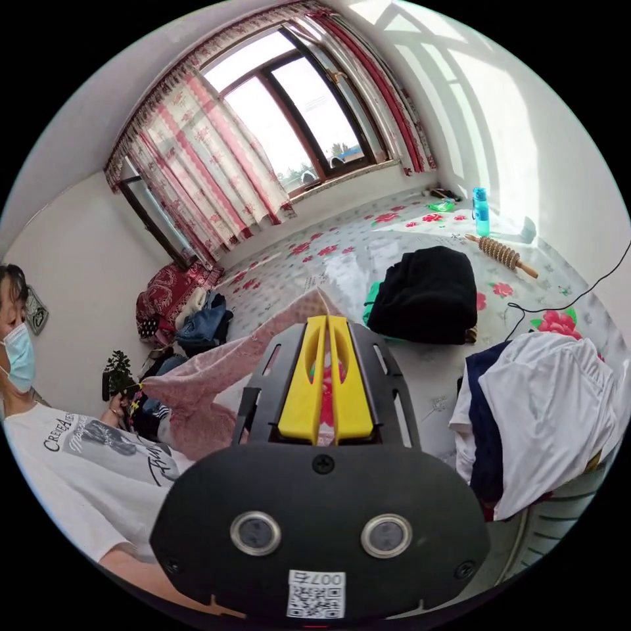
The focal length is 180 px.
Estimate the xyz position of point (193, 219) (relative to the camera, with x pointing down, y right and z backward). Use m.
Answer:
(-1.134, -1.376, -1.594)

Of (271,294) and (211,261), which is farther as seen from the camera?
(211,261)

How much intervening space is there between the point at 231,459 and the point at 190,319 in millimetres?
1228

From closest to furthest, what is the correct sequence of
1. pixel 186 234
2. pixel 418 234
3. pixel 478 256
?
pixel 478 256 → pixel 418 234 → pixel 186 234

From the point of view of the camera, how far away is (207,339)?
2.853 feet

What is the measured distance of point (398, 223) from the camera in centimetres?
105.2

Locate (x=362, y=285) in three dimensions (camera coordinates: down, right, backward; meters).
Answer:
(-0.161, 0.196, -0.785)

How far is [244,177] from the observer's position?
4.286 feet

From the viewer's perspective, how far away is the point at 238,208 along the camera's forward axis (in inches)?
60.24

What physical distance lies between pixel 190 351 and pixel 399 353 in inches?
44.19

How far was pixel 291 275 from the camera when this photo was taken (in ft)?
3.874

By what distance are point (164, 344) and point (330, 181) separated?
2202mm

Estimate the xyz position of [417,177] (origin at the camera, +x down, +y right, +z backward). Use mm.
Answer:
(-1267, 869, -1182)

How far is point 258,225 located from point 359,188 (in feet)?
3.359

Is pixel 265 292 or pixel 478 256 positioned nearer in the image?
pixel 478 256

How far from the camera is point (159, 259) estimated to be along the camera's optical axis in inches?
65.86

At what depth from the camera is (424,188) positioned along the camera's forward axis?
48.83 inches

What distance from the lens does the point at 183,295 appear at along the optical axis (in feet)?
5.512

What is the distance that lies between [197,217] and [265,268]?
1.098m

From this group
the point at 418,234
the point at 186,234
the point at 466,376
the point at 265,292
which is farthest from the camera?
the point at 186,234

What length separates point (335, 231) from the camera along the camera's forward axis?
4.607ft

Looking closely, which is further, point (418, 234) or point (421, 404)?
point (418, 234)

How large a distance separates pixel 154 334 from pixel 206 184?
5.217 feet
